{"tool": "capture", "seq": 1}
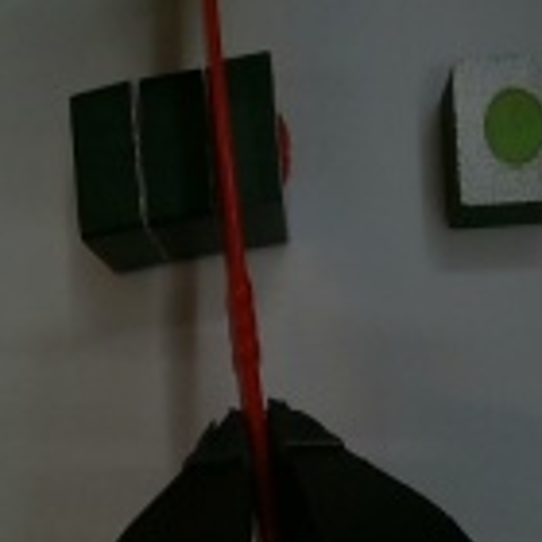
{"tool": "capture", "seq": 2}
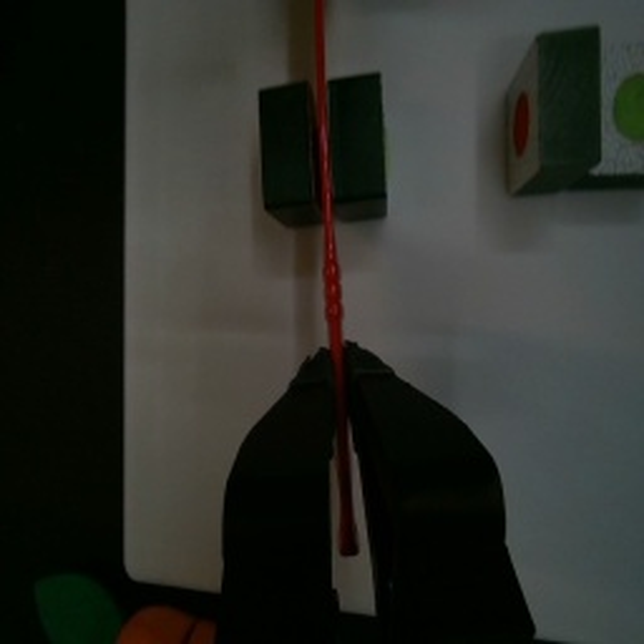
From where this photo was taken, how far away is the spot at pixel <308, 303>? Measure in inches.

7.3 inches

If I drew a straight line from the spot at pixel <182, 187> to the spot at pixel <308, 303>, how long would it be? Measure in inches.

3.0 inches

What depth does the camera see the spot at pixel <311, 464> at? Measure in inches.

3.1 inches

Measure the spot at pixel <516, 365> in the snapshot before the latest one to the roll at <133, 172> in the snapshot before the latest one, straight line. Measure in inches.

5.2 inches

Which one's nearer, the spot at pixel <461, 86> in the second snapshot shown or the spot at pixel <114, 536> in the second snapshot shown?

the spot at pixel <461, 86> in the second snapshot shown

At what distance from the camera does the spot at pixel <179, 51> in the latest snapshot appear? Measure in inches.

7.6 inches

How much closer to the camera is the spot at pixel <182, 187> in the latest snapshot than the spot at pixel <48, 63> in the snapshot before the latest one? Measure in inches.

1.6 inches

